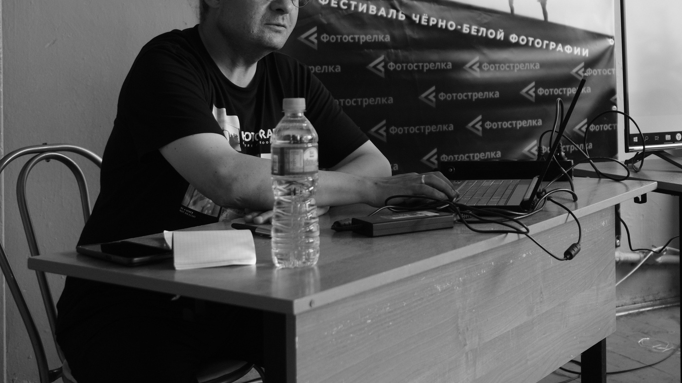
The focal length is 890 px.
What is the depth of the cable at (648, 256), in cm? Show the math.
Edges: (616, 285), (679, 234)
Real size across the view ≈ 32.9 cm
Apparent size = √((679 − 616)² + (285 − 234)²) = 81 px
Distance = focal length × real size / apparent size = 890 × 32.9 / 81 = 361.5 cm
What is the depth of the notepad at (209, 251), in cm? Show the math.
Edges: (167, 244), (254, 242)
Real size across the view ≈ 11.8 cm
Apparent size = √((254 − 167)² + (244 − 242)²) = 87 px
Distance = focal length × real size / apparent size = 890 × 11.8 / 87 = 120.7 cm
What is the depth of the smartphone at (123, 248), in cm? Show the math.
Edges: (78, 245), (164, 259)
Real size across the view ≈ 12.4 cm
Apparent size = √((164 − 78)² + (259 − 245)²) = 87 px
Distance = focal length × real size / apparent size = 890 × 12.4 / 87 = 126.9 cm
